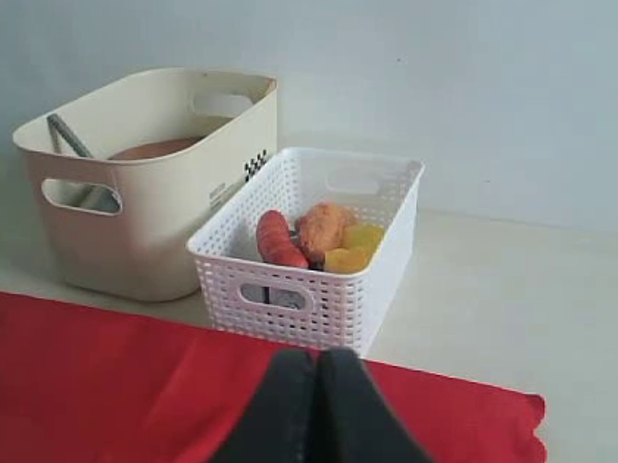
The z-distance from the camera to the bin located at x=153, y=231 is 0.604 m.
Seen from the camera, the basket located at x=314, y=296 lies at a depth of 0.529 m.
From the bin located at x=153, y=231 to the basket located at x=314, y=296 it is 0.160 m.
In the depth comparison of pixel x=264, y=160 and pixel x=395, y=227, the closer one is pixel x=395, y=227.
